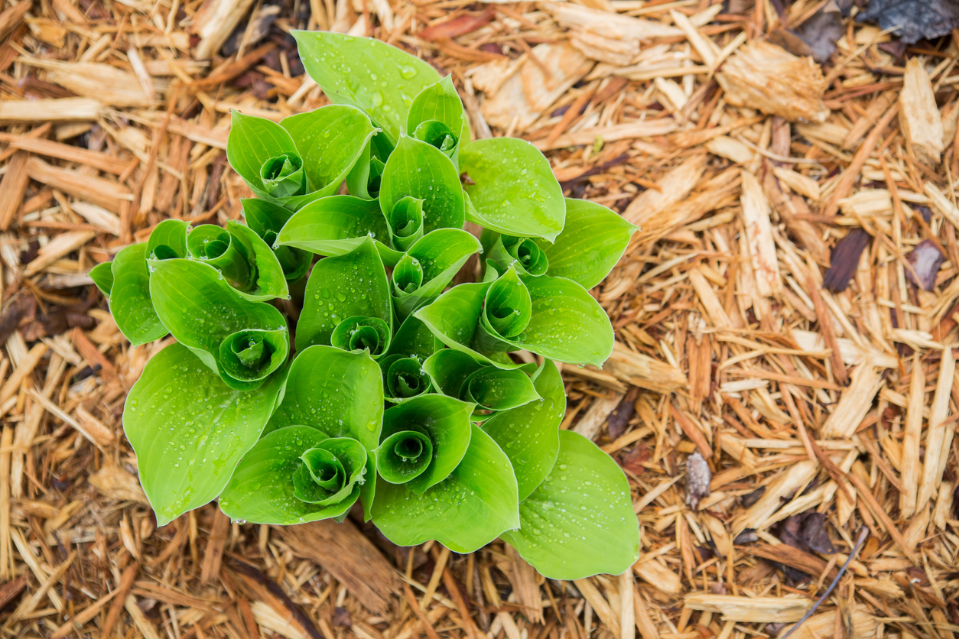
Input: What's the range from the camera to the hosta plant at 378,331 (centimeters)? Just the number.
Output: 35.1
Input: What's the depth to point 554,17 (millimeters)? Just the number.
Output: 515
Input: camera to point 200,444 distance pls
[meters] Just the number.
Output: 0.341
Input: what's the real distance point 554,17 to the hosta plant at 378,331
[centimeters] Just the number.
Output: 30.2
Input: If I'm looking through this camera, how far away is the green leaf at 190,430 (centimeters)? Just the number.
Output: 34.5
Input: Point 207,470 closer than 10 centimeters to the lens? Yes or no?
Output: no
